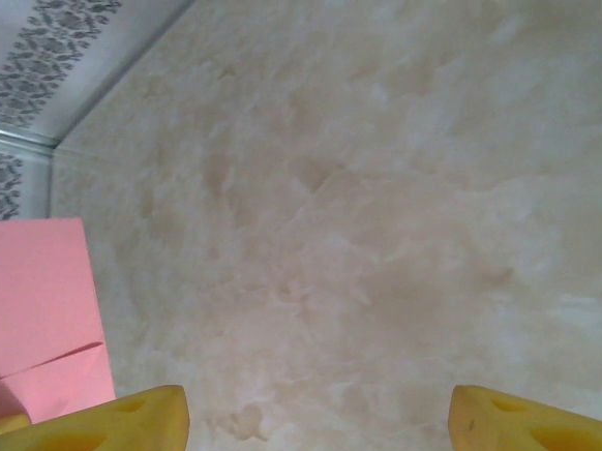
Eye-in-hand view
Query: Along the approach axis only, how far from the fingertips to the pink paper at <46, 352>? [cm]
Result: 15.0 cm.
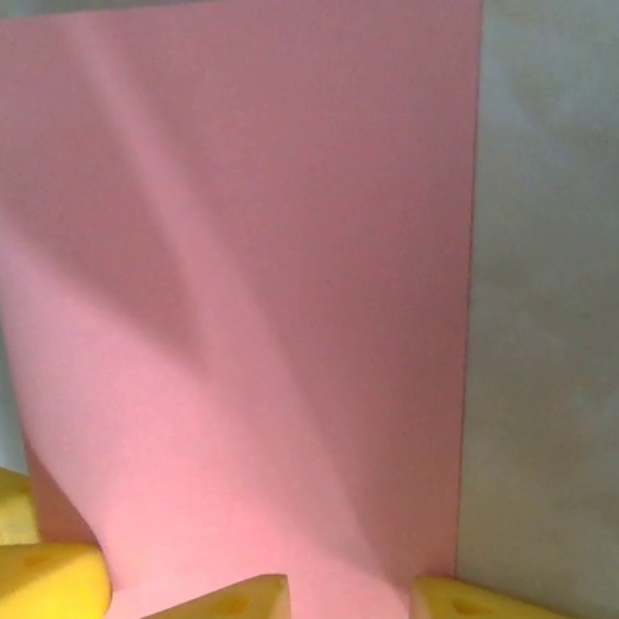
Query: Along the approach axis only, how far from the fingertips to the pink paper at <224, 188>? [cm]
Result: 2.8 cm.
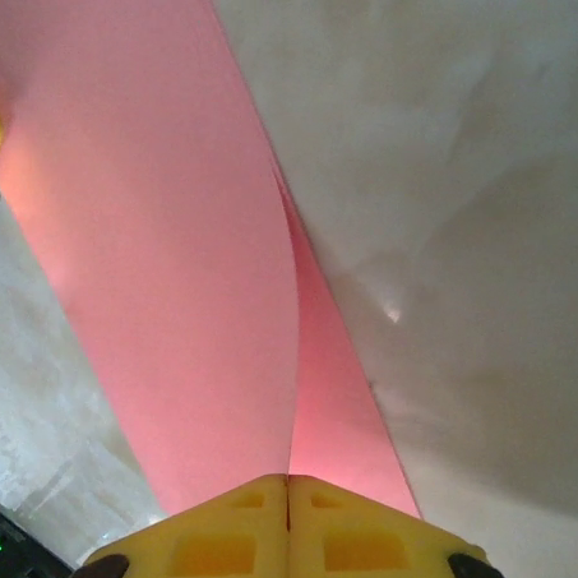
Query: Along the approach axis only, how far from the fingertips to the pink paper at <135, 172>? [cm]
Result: 4.2 cm.
